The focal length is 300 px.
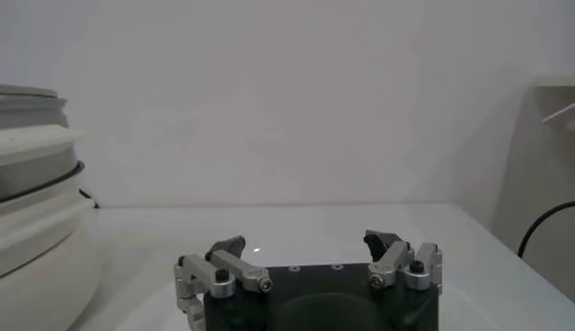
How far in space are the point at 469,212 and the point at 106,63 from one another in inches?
29.12

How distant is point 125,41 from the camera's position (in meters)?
0.524

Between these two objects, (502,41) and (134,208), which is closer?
(502,41)

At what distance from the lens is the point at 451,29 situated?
1.554 ft

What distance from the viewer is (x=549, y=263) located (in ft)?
1.728

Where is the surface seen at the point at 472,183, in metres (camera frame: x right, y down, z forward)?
(0.342, 0.024, 0.552)

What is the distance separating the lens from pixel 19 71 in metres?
0.555

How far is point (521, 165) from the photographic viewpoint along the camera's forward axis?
1.739 feet

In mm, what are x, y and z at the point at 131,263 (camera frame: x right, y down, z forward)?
(-221, 128, 409)

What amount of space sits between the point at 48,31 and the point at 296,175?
20.51 inches

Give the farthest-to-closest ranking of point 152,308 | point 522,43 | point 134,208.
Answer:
point 134,208, point 522,43, point 152,308

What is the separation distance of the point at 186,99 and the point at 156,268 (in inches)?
11.97

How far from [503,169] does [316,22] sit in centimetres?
42.8

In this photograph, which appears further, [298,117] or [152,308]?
[298,117]

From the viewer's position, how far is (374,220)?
1.652 feet

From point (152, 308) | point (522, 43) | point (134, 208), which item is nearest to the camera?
point (152, 308)

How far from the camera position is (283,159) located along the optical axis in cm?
56.8

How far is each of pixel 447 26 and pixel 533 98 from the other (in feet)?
0.632

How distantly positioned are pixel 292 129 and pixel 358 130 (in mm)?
121

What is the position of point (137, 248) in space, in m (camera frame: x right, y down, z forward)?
(-0.233, 0.118, 0.450)

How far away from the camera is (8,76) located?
1.837ft

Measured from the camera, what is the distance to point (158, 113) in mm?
558
